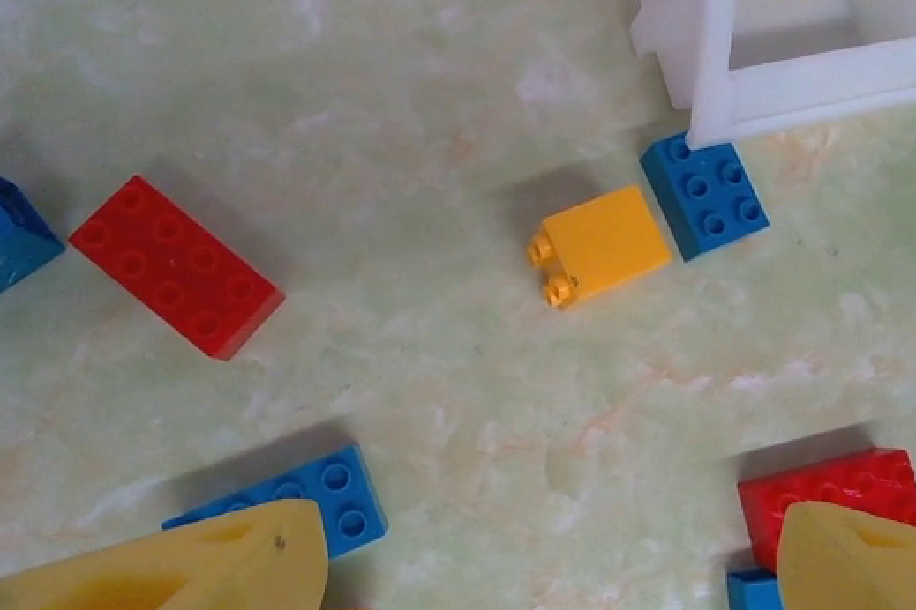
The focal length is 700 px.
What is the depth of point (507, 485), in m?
0.258
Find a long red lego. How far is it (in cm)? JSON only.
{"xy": [175, 263], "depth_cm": 23.4}
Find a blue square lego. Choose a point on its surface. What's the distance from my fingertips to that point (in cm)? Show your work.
Where the fingertips would meet: pixel (551, 492), depth ~ 9.5 cm
Blue square lego: pixel (705, 196), depth ~ 26.8 cm
Ahead = object depth - fingertip depth = 26.8 - 9.5 = 17.3 cm
Right of the fingertips ~ 6.1 cm
Down from the fingertips ~ -6.1 cm
Straight-line distance = sqrt(ahead**2 + right**2 + down**2) = sqrt(17.3**2 + 6.1**2 + (-6.1)**2) = 19.3 cm
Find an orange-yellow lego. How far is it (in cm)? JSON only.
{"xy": [597, 247], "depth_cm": 24.8}
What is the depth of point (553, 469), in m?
0.261
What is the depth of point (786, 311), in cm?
28.9
